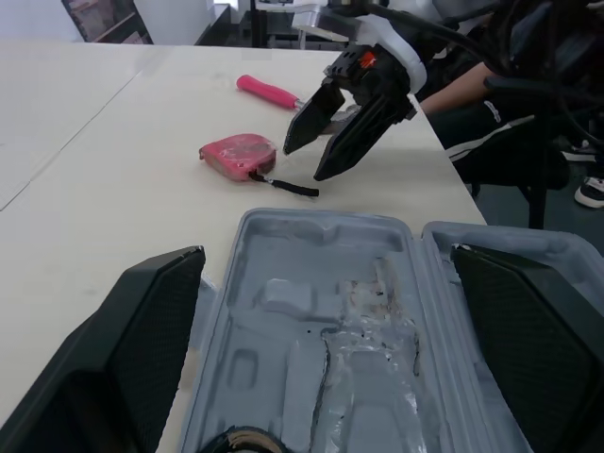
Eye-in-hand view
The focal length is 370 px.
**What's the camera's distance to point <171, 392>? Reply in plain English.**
The distance between the lens and point <171, 392> is 3.1 in.

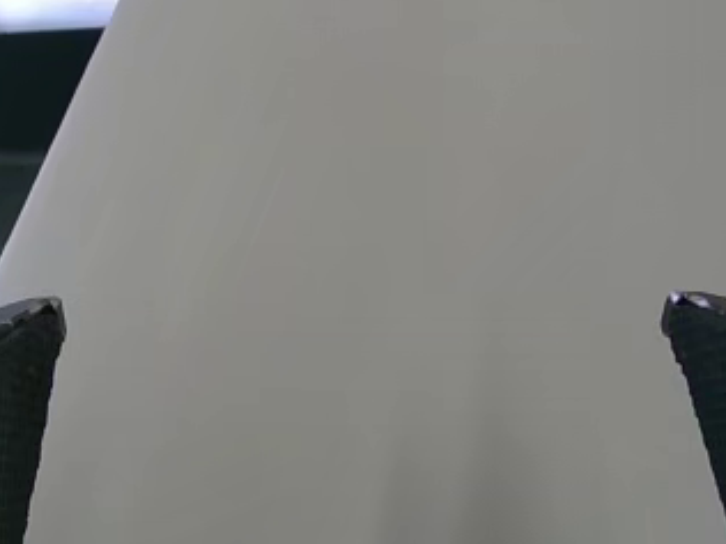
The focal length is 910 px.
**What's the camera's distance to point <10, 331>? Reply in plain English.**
The distance between the lens and point <10, 331> is 3.4 in.

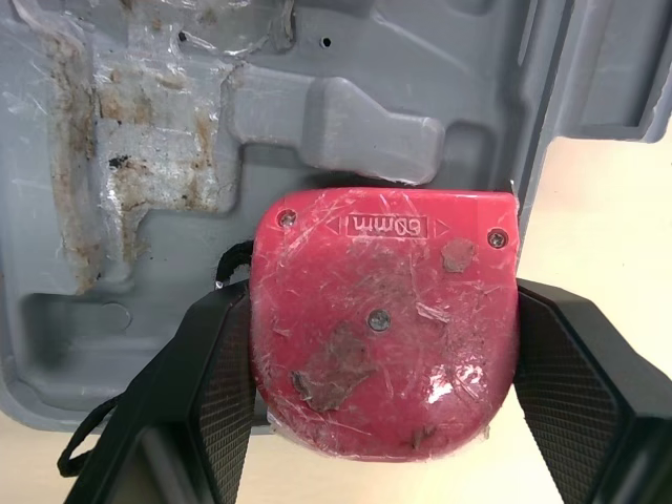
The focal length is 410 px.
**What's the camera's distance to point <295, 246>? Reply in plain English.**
The distance between the lens and point <295, 246> is 3.4 in.

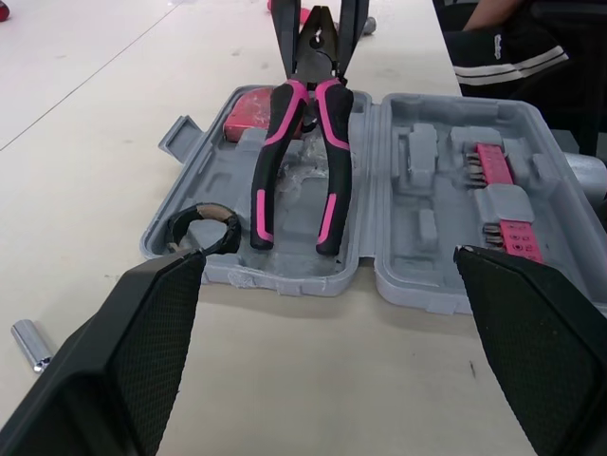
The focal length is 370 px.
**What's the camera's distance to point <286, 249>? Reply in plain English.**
The distance between the lens and point <286, 249> is 8.5 in.

